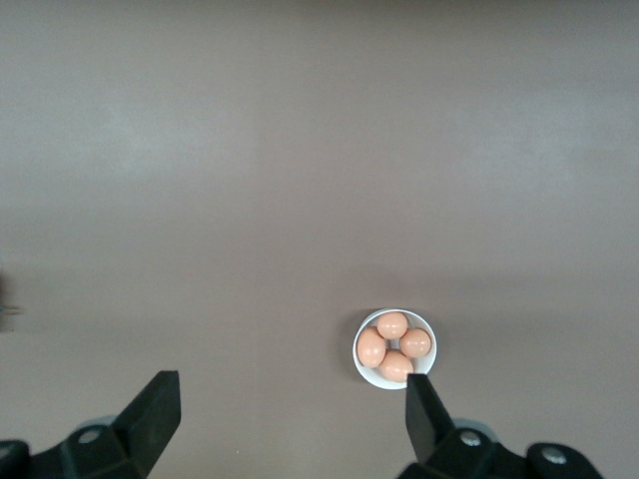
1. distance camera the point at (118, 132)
21.3 inches
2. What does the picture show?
It shows a white bowl of brown, egg-like objects on a plain surface, with two black gripper fingers at the bottom.
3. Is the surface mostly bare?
Yes, most of the surface is bare.
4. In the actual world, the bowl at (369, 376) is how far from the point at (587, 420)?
14.7 inches
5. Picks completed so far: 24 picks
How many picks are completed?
24 picks have been completed so far.
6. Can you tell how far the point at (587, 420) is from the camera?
24.1 inches
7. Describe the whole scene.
A small white bowl holding four brown, egg-like objects sits on a plain greyish surface. Two black gripper fingers reach in from the bottom edge, the right one close to the bowl. A small, dark, blurry object is partly visible at the left edge.
